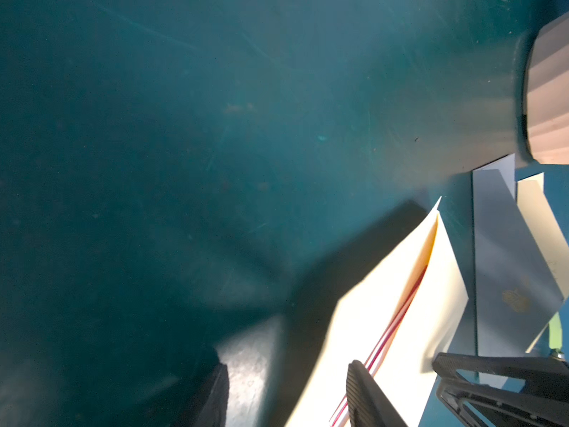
Please tell me the depth of point column 352, row 210 as seen from the camera. In cm, please. A rough figure will do. Answer in JSON. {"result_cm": 13}
What distance is point column 536, row 93 from the camera at? In cm, please. A rough figure will do. Answer in JSON. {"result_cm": 26}
is point column 491, row 189 closer than 30 centimetres to the camera
Answer in JSON. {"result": true}
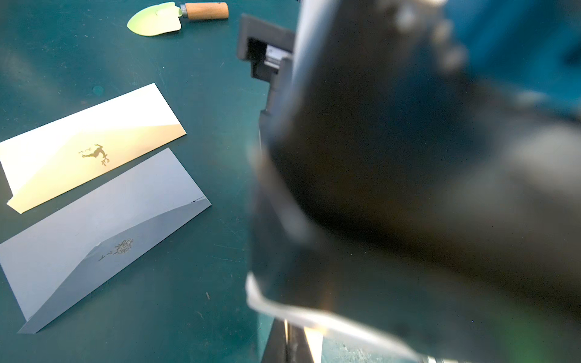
Please tell me the depth of point column 248, row 306 as seen from the camera. In cm, please. A rough figure will do. Answer in JSON. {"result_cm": 24}
What distance is point column 140, row 78 from the camera at? In cm, please. A rough figure will do. Answer in JSON. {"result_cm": 34}
is point column 182, row 344 closer than 17 centimetres to the camera
Answer in JSON. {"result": false}
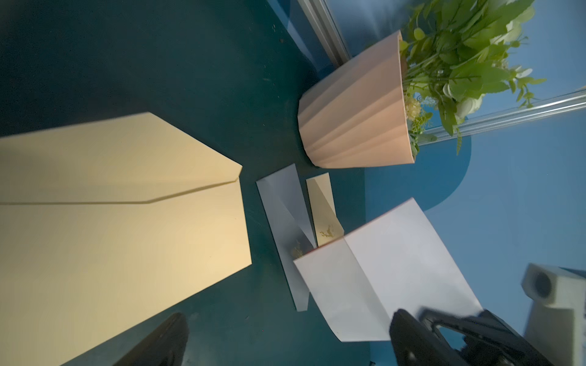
Please tell me the depth of point column 428, row 73 as seen from the camera. In cm, please. A rough figure will do. Answer in JSON. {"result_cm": 33}
What distance is point column 264, row 228 from the camera at? In cm, please. A rough figure will do. Answer in JSON. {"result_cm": 30}
is point column 217, row 181 closer than 10 centimetres to the camera
Answer in JSON. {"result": false}
